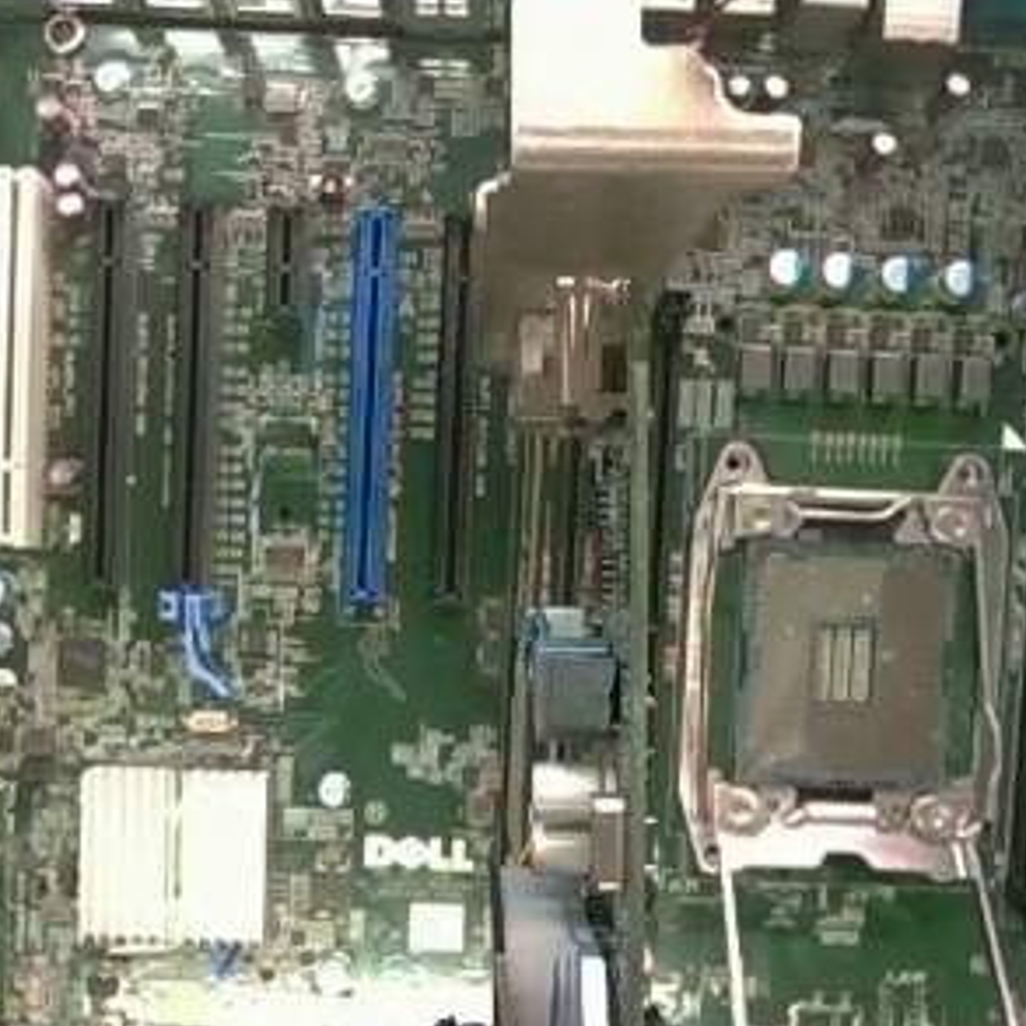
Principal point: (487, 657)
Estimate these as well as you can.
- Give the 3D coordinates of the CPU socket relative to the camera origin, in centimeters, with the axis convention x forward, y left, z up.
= (33.2, -8.6, -1.8)
